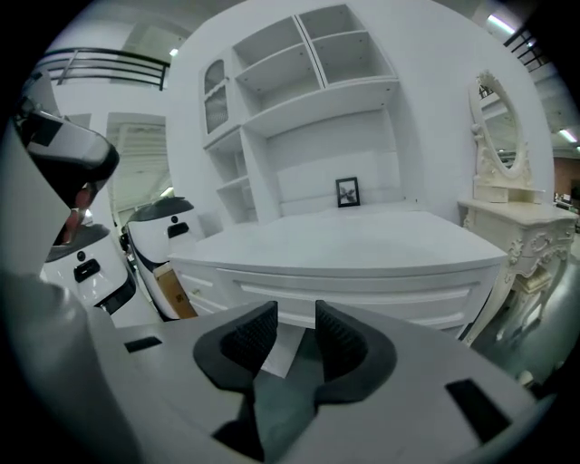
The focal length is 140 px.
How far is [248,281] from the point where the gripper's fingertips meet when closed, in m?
0.208

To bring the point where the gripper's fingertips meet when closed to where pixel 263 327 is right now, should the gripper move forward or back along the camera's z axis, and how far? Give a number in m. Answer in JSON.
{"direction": "back", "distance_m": 0.026}

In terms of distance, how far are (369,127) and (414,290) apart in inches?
31.20

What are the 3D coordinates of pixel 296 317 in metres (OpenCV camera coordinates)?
(0.010, 0.183, 0.270)

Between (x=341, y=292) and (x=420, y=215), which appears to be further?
(x=420, y=215)

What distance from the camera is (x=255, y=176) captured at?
659 millimetres

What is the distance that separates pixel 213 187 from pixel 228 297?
68.4cm

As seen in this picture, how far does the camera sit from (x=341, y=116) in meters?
0.594

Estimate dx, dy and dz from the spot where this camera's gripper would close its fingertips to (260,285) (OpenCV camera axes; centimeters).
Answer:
(-6.1, 6.1, 17.4)

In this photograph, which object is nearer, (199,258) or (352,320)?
(352,320)

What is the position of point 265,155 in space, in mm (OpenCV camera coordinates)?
(-156, -467, 754)

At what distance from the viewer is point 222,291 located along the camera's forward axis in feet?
1.165

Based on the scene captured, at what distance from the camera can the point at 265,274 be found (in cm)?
25.7

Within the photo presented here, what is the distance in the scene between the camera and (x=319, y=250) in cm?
27.6

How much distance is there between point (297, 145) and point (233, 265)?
2.500 ft

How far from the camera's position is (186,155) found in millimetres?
1104

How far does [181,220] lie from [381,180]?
1.344 meters

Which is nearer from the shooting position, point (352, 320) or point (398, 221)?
point (352, 320)

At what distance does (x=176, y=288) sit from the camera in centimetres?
57.2

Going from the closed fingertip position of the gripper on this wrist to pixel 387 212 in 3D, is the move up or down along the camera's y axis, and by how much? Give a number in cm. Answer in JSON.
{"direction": "up", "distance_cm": 13.4}

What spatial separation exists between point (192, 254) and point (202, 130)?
0.749 meters

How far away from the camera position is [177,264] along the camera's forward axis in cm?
45.7

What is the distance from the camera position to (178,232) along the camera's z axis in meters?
0.851

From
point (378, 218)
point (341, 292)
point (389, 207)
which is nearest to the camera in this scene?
point (341, 292)

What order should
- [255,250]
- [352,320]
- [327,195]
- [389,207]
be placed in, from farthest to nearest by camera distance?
[327,195] > [389,207] > [255,250] > [352,320]

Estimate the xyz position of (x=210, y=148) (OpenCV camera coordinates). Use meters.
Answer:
(-0.479, -0.501, 0.665)

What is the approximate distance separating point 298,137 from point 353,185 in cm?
42.9
